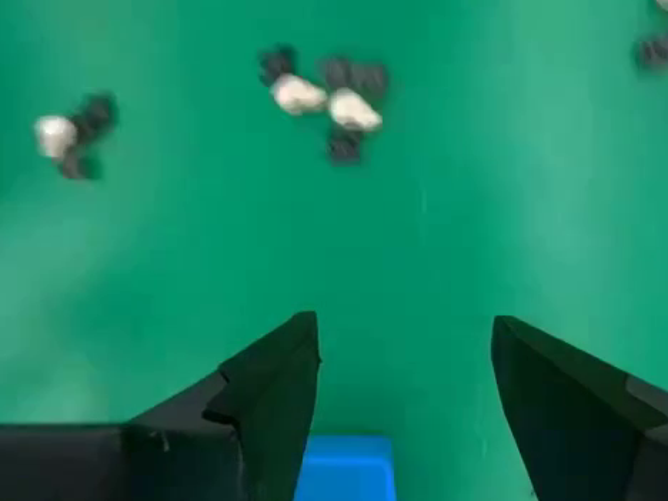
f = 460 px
**Give the depth of pixel column 223, row 124 relative to the camera. Give it in millimeters. Answer in JSON.**
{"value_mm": 347}

**Checking: how far is pixel column 613, row 380 from my camera right now? Give it in millimeters. Answer in JSON.**
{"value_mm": 68}

**Which of pixel column 27, row 237 and pixel column 337, row 119 is the camera farther from? Answer in JSON.**
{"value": "pixel column 27, row 237"}

**From this vantage point, how far off is pixel column 641, row 102? Give it in millimeters. Answer in JSON.**
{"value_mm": 261}

**I want to know how far pixel column 537, row 142 is from the camera. Give it in millimeters. Answer in JSON.**
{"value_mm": 280}

